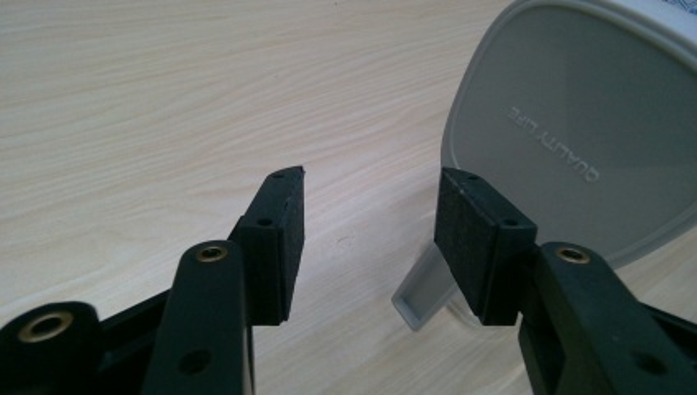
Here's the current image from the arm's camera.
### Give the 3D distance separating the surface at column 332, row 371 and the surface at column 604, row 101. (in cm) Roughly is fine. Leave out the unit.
17

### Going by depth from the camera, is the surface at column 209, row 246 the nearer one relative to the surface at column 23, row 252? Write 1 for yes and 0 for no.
1

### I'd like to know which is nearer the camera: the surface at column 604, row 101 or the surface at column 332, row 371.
surface at column 604, row 101

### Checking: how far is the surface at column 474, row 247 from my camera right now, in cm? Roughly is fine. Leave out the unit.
9

